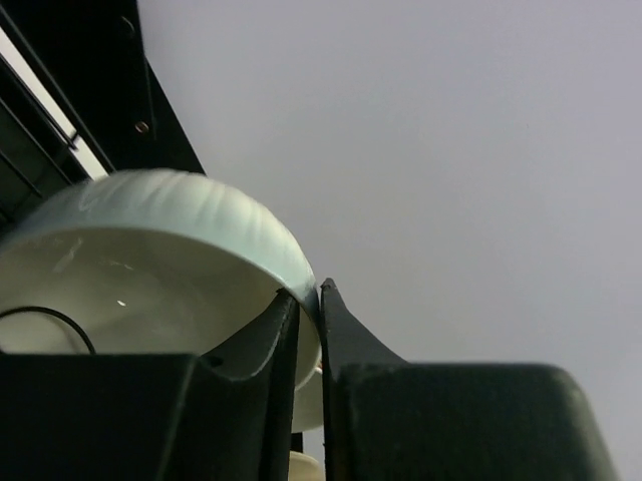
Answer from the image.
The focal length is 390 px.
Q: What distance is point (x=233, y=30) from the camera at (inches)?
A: 16.6in.
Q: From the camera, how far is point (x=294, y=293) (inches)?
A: Depth: 4.9in.
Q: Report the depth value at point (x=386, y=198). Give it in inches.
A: Close to 16.5in.
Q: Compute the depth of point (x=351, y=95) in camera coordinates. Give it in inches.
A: That's 16.4in.
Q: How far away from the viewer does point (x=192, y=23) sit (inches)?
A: 16.7in, roughly.
